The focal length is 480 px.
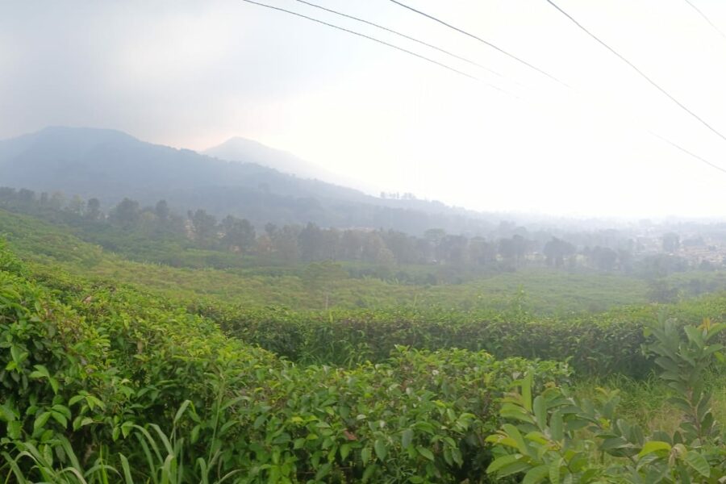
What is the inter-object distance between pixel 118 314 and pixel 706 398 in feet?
11.0

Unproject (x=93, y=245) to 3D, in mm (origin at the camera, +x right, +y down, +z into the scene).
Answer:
(-16459, 222, 29172)

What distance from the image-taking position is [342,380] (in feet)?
8.06

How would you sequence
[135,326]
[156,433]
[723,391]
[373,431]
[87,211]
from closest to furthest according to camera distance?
[373,431]
[156,433]
[135,326]
[723,391]
[87,211]

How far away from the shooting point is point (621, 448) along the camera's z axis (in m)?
1.20

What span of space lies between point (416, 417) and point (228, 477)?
0.85m

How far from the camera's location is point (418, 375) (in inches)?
108

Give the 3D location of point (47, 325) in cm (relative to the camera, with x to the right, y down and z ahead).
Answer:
(-140, 37, 211)

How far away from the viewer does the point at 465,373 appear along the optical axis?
2.81m

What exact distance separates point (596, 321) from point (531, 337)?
3.52 ft

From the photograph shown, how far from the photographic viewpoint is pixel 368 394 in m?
2.29

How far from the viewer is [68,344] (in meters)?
2.14

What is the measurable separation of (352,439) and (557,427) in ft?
3.55

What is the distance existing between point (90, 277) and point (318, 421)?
312 inches

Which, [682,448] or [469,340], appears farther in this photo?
[469,340]

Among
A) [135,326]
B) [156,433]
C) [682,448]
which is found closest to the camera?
[682,448]

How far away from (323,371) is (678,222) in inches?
3481

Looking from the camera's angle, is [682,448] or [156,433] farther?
[156,433]

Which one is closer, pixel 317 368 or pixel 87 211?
pixel 317 368

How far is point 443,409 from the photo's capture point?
2148 millimetres

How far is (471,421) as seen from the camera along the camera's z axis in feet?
7.20

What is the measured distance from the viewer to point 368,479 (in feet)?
6.48

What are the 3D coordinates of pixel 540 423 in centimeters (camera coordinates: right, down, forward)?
(42, 43, 113)
